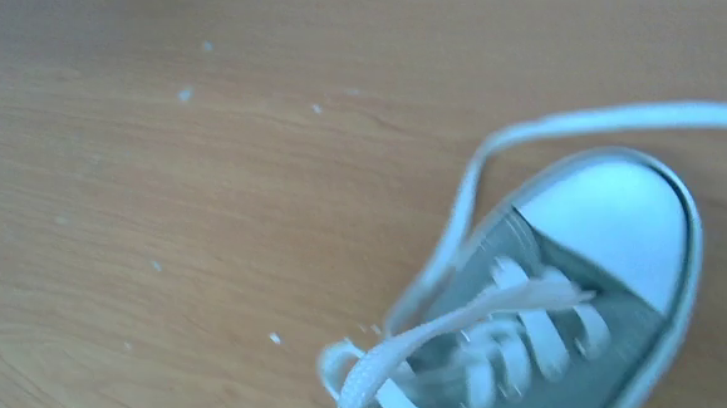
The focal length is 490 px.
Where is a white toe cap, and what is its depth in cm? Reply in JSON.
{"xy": [612, 211], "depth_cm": 19.2}
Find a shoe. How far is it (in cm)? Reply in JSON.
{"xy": [539, 327], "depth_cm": 17.5}
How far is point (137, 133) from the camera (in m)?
0.337
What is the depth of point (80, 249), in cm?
32.2
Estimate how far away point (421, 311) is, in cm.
24.5
